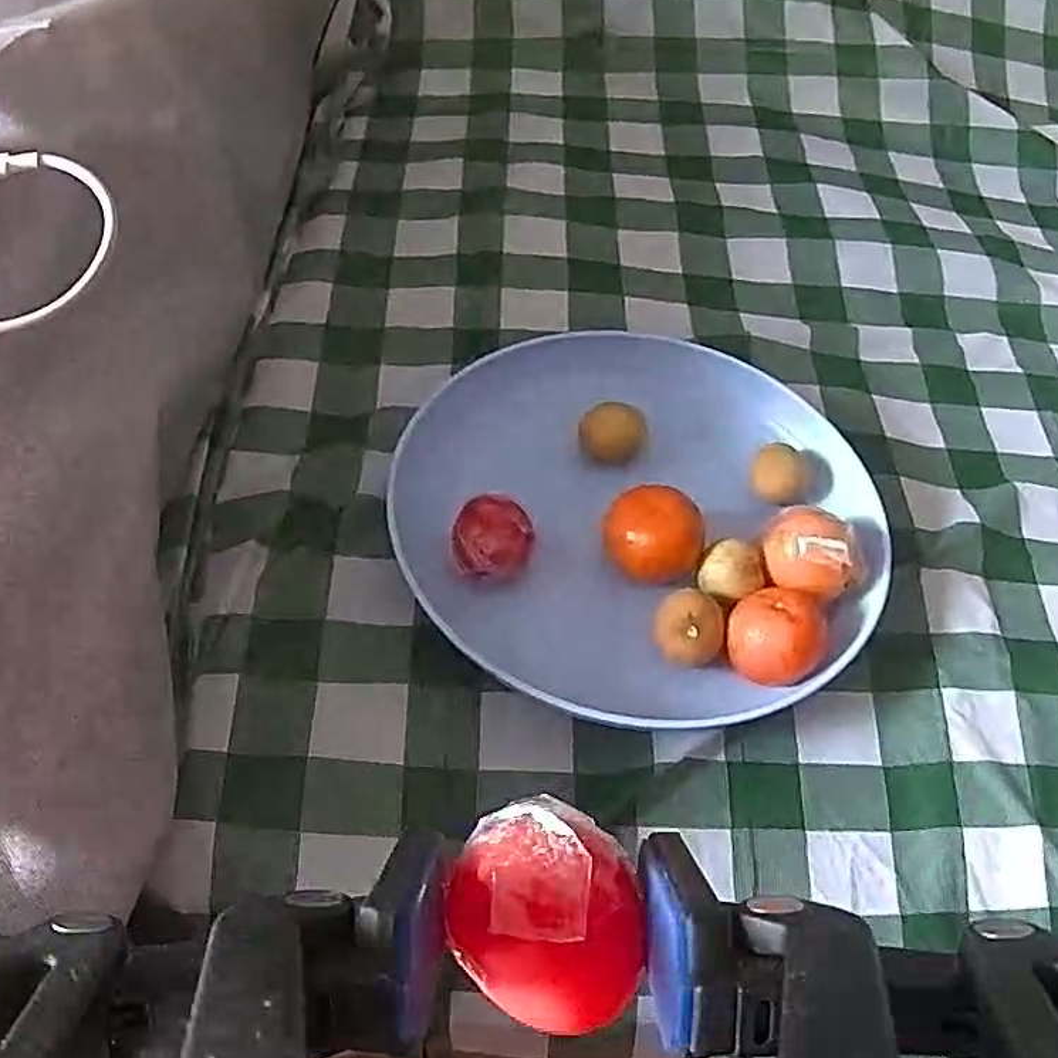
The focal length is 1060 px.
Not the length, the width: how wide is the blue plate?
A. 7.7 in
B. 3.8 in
A.
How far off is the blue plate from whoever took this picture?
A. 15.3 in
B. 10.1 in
A.
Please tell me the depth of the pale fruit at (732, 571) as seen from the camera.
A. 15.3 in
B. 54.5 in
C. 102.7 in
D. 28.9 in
A.
